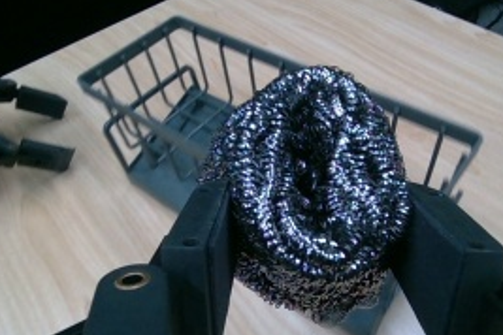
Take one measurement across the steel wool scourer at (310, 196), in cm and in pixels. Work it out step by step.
Real size ≈ 4.1 cm
Opposite edges: (237, 226), (402, 161)
Size in pixels = √((402 - 237)² + (226 - 161)²) = 177 px
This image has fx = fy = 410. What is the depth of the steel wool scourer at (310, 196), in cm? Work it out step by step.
Distance = focal length × real size / size in pixels = 410 × 4.1 / 177 = 9.5 cm
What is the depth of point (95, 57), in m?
0.459
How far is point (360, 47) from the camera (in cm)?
42.8
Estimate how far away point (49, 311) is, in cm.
27.8
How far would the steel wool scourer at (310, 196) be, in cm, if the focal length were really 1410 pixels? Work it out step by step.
Distance = focal length × real size / size in pixels = 1410 × 4.1 / 177 = 32.7 cm
